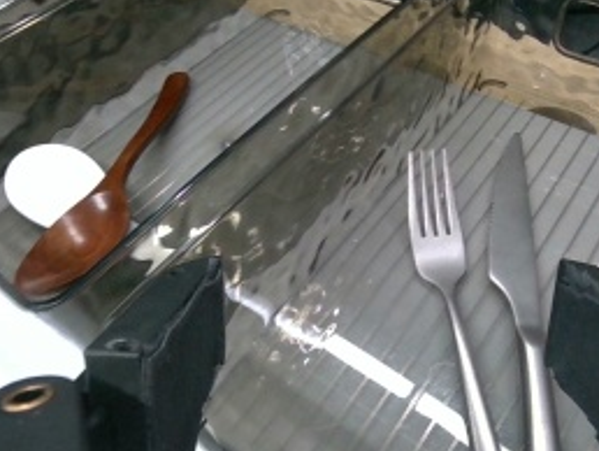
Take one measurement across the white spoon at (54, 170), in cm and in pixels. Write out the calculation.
Physical size ~ 4.3 cm
Edge pixels: (16, 209), (77, 148)
Size in pixels = sqrt((77 - 16)**2 + (209 - 148)**2) = 86 px
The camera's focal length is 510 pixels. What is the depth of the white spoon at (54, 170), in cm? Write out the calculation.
Distance from the camera = focal length * physical size / size in pixels = 510 * 4.3 / 86 = 25.5 cm
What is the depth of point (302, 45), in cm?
34.1
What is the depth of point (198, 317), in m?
0.08
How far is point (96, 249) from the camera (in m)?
0.22
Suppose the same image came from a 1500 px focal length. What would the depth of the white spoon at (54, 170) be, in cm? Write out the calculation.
Distance from the camera = focal length * physical size / size in pixels = 1500 * 4.3 / 86 = 75.0 cm
